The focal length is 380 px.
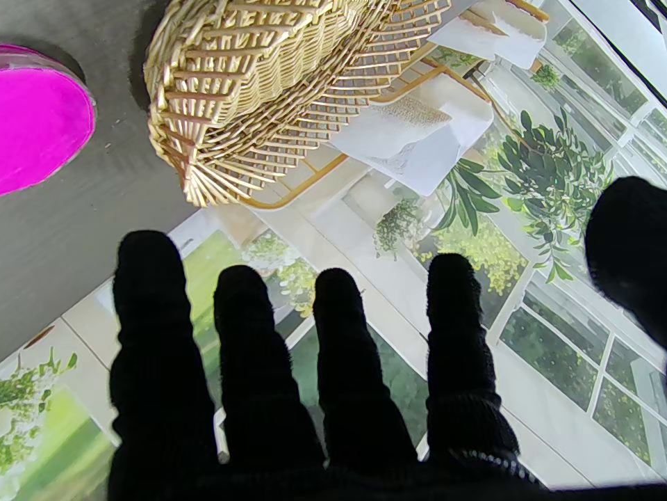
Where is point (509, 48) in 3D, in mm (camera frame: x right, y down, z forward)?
(413, -474, 867)

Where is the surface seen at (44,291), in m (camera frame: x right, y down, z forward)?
(-0.295, 0.042, 0.395)

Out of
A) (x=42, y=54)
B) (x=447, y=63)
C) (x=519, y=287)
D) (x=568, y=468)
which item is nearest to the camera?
(x=42, y=54)

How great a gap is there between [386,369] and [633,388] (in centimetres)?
46.4

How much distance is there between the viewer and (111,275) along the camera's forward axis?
499 mm

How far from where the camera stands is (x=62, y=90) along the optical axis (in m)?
0.200

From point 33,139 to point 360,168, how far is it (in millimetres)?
461

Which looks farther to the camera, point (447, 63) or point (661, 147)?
point (661, 147)

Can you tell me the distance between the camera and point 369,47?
1.356 feet

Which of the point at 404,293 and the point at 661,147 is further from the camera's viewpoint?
the point at 661,147

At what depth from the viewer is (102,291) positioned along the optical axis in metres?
0.498

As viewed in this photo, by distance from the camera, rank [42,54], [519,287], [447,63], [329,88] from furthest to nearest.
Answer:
[447,63]
[519,287]
[329,88]
[42,54]

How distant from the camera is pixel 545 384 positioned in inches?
22.88

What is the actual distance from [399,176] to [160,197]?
366 millimetres

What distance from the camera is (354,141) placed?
2.032 ft

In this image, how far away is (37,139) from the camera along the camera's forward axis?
21.3 centimetres

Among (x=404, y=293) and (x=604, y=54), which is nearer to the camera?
(x=404, y=293)

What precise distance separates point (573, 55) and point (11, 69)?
1.228m

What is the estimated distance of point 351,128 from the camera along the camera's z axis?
0.624 metres

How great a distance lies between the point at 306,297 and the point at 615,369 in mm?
558

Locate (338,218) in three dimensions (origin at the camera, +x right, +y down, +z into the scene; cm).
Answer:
(0.8, -5.0, 58.0)

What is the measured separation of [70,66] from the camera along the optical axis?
21.2 centimetres

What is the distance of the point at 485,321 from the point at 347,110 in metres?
0.390
